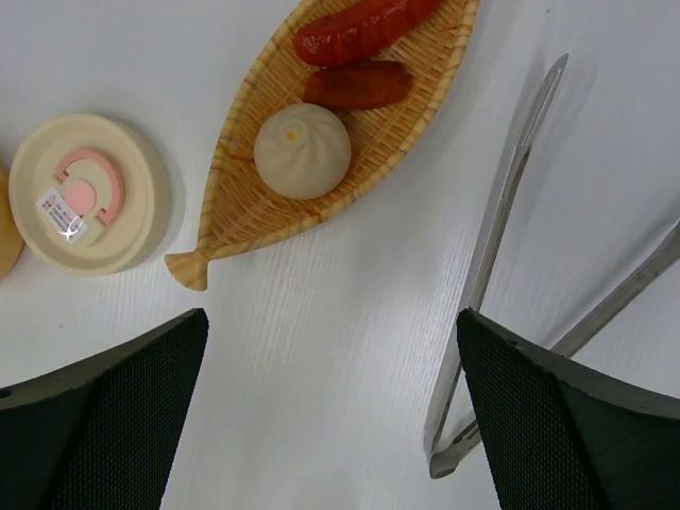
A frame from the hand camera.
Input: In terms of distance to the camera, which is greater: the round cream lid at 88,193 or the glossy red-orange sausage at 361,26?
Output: Probably the round cream lid.
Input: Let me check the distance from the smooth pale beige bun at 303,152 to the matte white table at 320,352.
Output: Approximately 142mm.
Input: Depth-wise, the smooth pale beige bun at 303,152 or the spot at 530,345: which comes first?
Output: The closer one is the spot at 530,345.
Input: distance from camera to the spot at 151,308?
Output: I'd estimate 313mm.
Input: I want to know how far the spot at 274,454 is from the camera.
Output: The spot at 274,454 sits about 313mm away.
